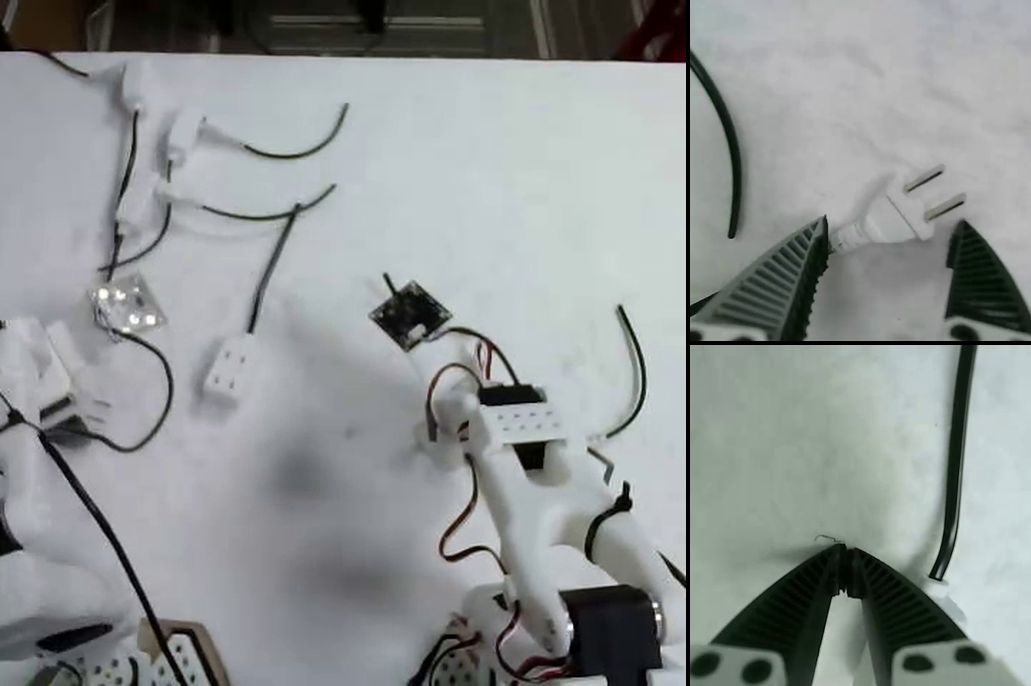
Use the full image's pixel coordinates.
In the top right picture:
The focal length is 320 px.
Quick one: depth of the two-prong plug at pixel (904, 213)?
I'd say 12.4 centimeters.
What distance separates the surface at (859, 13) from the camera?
That's 11.0 centimeters.
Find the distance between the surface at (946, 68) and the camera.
It's roughly 11.1 centimeters from the lens.
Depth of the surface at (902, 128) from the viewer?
Around 12.1 centimeters.
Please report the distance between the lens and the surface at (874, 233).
12.7 centimeters, roughly.
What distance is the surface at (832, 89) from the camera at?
I'd estimate 12.0 centimeters.
